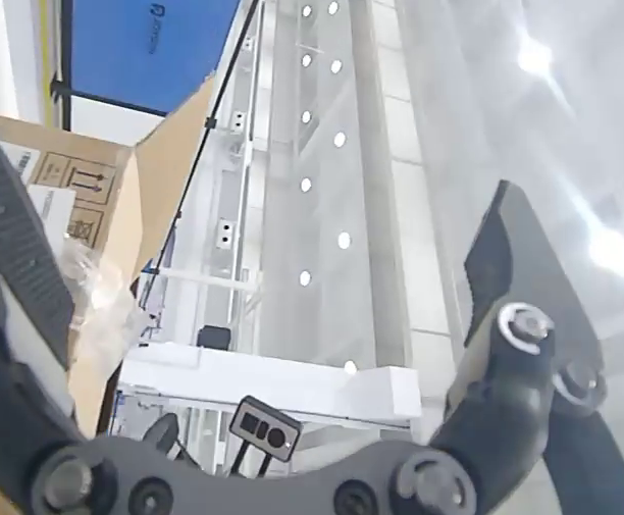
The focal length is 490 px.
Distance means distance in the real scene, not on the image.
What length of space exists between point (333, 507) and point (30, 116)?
11.049 feet

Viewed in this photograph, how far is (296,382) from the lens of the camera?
6195 mm

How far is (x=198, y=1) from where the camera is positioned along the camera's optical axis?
2458 mm

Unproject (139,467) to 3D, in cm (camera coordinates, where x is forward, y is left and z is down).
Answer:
(6.4, 2.2, 2.6)

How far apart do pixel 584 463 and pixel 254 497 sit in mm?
51

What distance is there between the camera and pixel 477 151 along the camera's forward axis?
587.9 centimetres

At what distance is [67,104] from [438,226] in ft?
14.88

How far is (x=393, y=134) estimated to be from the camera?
6.34 metres

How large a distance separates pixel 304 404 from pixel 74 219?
6.07 meters

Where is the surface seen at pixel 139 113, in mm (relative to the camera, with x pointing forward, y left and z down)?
(3295, 1233, -1019)

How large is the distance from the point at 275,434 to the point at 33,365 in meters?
0.46

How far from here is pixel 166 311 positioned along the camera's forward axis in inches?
266.31

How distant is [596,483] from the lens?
80 millimetres

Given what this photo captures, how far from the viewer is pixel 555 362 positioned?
0.09 meters

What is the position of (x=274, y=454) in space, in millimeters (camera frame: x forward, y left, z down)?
(508, 37, 187)

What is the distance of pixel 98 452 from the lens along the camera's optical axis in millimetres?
64

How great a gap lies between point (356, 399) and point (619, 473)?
615.3cm

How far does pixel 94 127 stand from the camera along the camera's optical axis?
345.5cm
